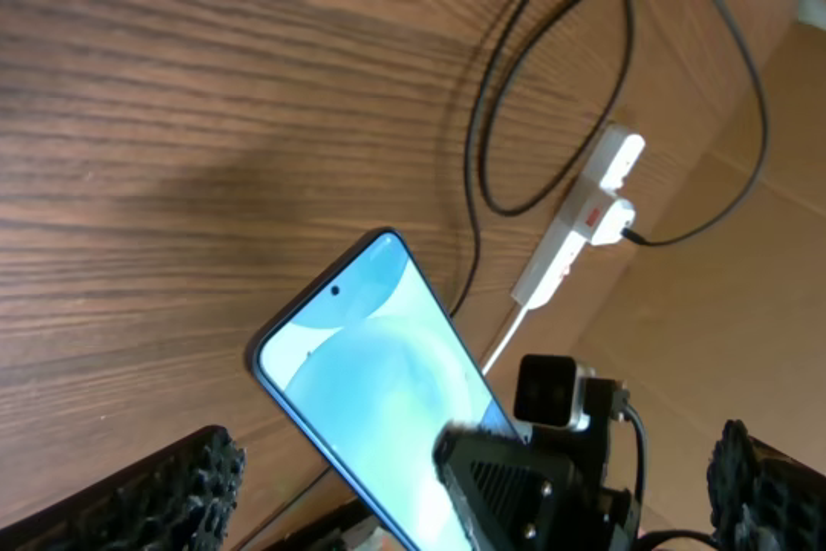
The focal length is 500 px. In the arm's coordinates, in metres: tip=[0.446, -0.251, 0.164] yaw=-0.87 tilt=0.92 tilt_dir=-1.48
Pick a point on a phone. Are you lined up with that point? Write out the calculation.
Phone: pixel (363, 366)
Going straight down, the gripper lands at: (109, 97)
Gap right in the image ≈ 0.010 m
Gap up in the image ≈ -0.069 m
Image right, in the arm's axes = (cos(yaw), sin(yaw)) = (cos(-0.87), sin(-0.87)) = (0.645, -0.764)
Image up, in the arm's axes = (-sin(yaw), cos(yaw)) = (0.764, 0.645)
Move = gap right · image right + gap up · image up = 0.010 · (0.645, -0.764) + (-0.069) · (0.764, 0.645) = (-0.046, -0.052) m
Target = tip + move = (0.446, -0.251) + (-0.046, -0.052) = (0.400, -0.303) m
Length of the move = √((-0.046)² + (-0.052)²) = 0.069 m
Lined up (within 0.02 m)? 0.069 ≥ 0.02, so no
